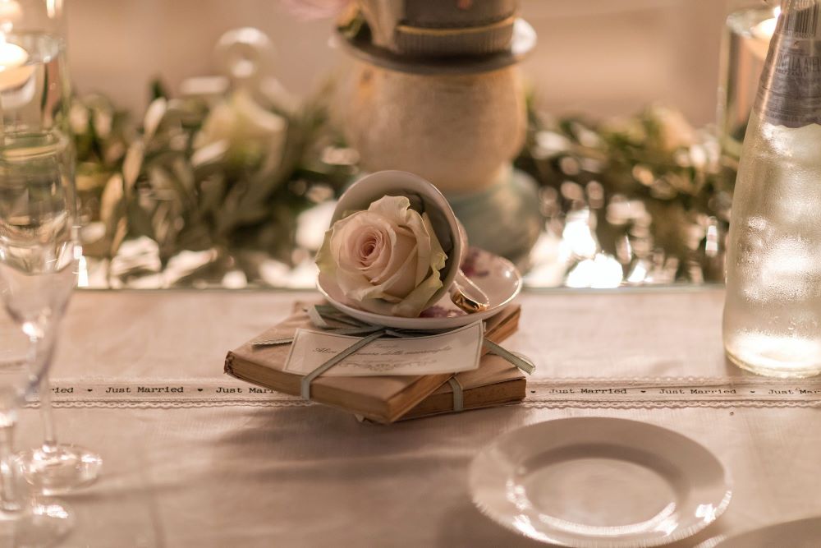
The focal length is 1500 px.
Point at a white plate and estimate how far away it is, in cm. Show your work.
Position in the image: (445, 310)
Endpoints: (337, 308), (520, 282)
Size in the image = √((520 − 337)² + (308 − 282)²) = 185 px
Physical size ≈ 12.9 cm
Depth = focal length × physical size / size in the image = 1500 × 12.9 / 185 = 104.6 cm
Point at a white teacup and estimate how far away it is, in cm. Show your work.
Position in the image: (438, 221)
Endpoints: (372, 173), (487, 306)
Size in the image = √((487 − 372)² + (306 − 173)²) = 176 px
Physical size ≈ 11.8 cm
Depth = focal length × physical size / size in the image = 1500 × 11.8 / 176 = 100.6 cm
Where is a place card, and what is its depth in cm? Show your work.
Position in the image: (387, 354)
Endpoints: (287, 357), (481, 351)
Size in the image = √((481 − 287)² + (357 − 351)²) = 194 px
Physical size ≈ 12.6 cm
Depth = focal length × physical size / size in the image = 1500 × 12.6 / 194 = 97.4 cm
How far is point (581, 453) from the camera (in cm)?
92.7
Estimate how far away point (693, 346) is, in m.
1.079
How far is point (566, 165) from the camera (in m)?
1.388
